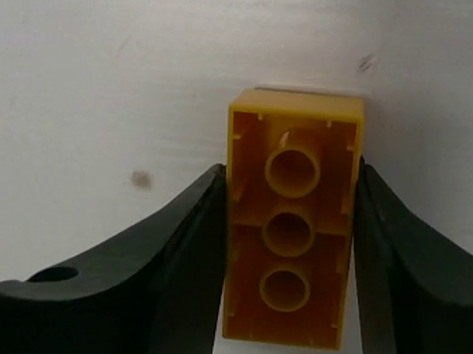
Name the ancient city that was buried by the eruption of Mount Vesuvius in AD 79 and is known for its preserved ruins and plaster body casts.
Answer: The city was Pompeii.
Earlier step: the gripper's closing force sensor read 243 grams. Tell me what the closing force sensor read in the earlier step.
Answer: 243 grams
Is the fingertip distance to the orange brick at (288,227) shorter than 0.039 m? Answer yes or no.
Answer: Yes.
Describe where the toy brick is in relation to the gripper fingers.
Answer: The brick is between the two gripper fingers.
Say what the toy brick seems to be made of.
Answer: It seems to be made of plastic.
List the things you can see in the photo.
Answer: A yellow-orange toy brick, two black gripper fingers and a pale grey surface with a few marks.
